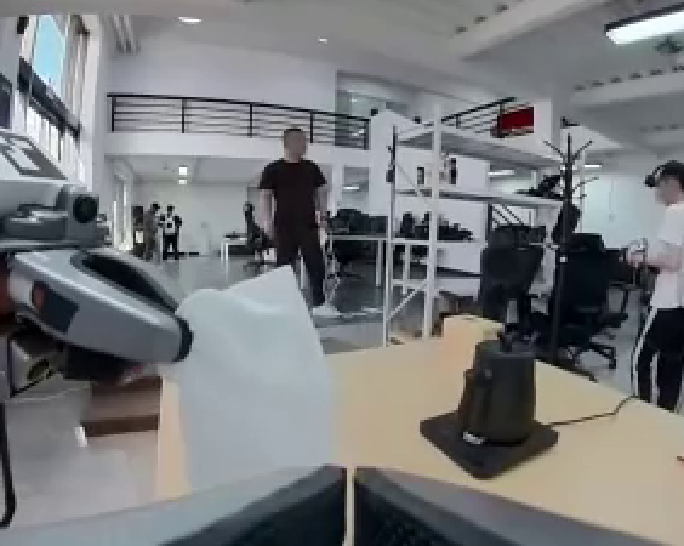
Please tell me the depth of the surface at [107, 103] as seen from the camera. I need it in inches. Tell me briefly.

The camera sees the surface at [107, 103] at a depth of 244.2 in.

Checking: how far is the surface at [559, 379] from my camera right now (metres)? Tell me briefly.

Measured from the camera, the surface at [559, 379] is 0.857 m away.

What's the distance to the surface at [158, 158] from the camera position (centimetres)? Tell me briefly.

The surface at [158, 158] lies at roughly 668.6 cm from the camera.

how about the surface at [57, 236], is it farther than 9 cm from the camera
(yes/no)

yes

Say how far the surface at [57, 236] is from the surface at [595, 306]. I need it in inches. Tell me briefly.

The surface at [595, 306] lies at a distance from the surface at [57, 236] of about 119.1 in.

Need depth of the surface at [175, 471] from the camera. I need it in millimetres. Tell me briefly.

The distance from the camera to the surface at [175, 471] is 502 mm.

